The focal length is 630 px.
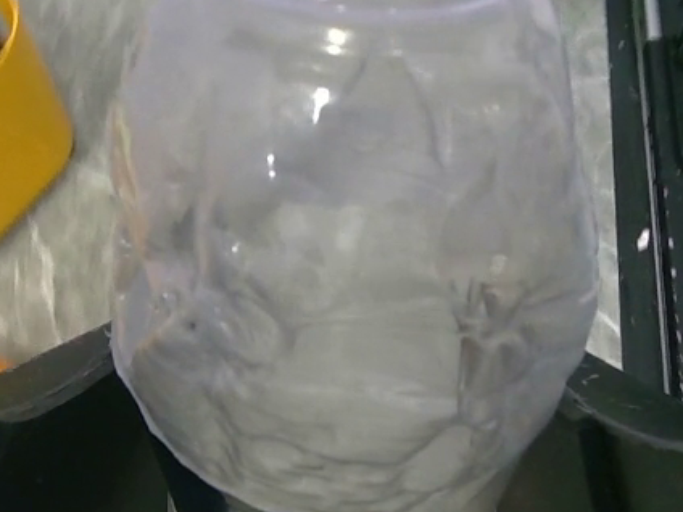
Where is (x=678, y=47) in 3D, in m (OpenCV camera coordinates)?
(0.249, -0.154, 0.444)

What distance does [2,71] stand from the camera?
316mm

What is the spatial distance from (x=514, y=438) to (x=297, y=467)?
28 millimetres

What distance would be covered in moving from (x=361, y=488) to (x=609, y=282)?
352 mm

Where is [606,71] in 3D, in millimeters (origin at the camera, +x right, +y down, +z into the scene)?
(197, -137, 453)

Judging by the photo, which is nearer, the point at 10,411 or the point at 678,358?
the point at 10,411

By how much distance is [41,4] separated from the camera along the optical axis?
481 mm

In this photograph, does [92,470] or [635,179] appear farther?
[635,179]

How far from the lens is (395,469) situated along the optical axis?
77mm

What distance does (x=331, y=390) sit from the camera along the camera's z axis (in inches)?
2.90

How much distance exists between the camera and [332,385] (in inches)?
2.90

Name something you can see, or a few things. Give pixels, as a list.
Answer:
- clear greyish bottle [353, 232]

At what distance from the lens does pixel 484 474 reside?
0.275 feet

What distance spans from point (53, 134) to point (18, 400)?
347 millimetres

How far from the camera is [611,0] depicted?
0.484 meters

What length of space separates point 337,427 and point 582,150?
15.77 inches

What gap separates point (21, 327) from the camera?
0.380 metres

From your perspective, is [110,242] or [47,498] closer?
[47,498]
